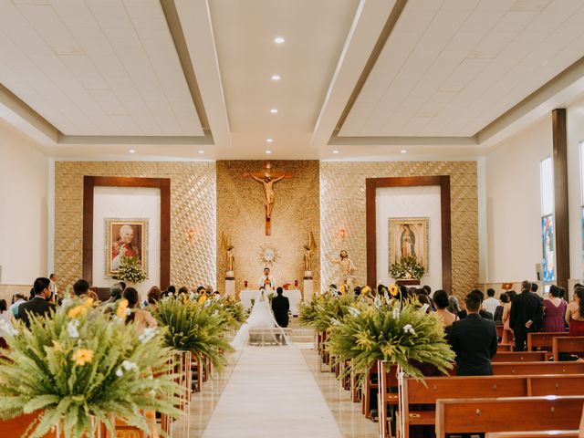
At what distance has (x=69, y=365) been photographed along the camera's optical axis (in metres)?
3.46

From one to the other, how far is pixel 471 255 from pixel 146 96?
39.0ft

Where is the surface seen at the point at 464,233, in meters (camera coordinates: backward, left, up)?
(-24.16, -5.38, -0.44)

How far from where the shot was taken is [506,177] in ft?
72.9

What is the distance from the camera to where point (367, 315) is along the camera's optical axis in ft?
22.7

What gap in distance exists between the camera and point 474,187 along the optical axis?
24.3 meters

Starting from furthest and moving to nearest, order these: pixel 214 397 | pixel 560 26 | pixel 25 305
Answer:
pixel 560 26 > pixel 214 397 > pixel 25 305

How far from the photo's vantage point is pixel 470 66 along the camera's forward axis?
1521 cm

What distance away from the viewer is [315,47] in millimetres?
14453

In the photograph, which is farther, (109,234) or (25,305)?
(109,234)

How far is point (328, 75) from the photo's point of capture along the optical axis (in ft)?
53.2

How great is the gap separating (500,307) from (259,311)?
6.96m

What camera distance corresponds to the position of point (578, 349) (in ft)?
33.5

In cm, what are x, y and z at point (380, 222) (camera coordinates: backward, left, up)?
(-2483, -286, -10)

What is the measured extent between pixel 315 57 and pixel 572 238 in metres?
7.41

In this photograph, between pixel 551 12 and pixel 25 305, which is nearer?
pixel 25 305

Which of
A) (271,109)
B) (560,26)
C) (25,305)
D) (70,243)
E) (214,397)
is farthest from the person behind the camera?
(70,243)

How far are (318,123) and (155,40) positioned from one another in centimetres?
670

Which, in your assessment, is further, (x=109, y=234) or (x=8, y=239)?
(x=109, y=234)

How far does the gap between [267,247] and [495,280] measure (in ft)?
23.8

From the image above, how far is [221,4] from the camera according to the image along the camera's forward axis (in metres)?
12.3

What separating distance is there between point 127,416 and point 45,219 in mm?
21021

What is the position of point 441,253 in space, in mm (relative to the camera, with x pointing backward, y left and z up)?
(-24266, -4686, -1075)
